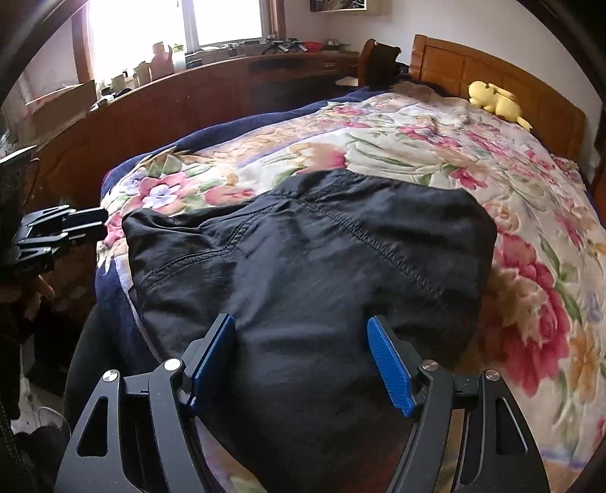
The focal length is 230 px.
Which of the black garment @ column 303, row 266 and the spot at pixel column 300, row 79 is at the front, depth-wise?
black garment @ column 303, row 266
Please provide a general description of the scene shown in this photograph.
A dark garment lies in front of a gripper with blue-padded jaws, at the edge of a bed with a floral cover and a wooden headboard. A yellow plush toy rests near the headboard, and a second black gripper is visible at the left. In the background, a wooden desk holding various small items stands beneath a bright window.
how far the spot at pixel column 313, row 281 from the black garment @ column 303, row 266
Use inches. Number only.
0.6
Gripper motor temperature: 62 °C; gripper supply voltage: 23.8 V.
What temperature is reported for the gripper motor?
The gripper motor temperature is 62 °C.
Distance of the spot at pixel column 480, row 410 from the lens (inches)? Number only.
2.0
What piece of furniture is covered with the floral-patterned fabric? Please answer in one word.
Bed
